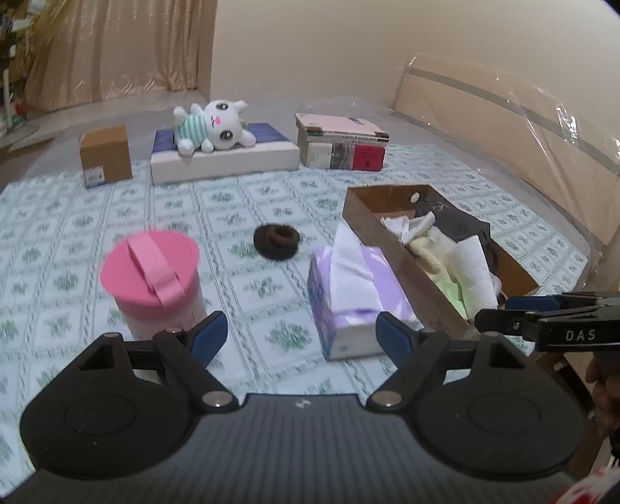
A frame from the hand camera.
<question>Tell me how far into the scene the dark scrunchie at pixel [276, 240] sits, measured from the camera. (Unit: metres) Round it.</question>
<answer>0.44 metres</answer>
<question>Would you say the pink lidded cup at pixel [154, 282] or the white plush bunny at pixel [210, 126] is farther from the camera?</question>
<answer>the white plush bunny</answer>
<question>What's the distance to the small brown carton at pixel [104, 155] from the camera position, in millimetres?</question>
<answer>523 millimetres</answer>
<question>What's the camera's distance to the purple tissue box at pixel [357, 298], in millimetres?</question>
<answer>298 millimetres</answer>
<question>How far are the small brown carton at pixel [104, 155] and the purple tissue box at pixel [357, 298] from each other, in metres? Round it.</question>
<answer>0.61 metres</answer>
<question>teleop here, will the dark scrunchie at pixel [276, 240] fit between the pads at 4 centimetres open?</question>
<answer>nope</answer>
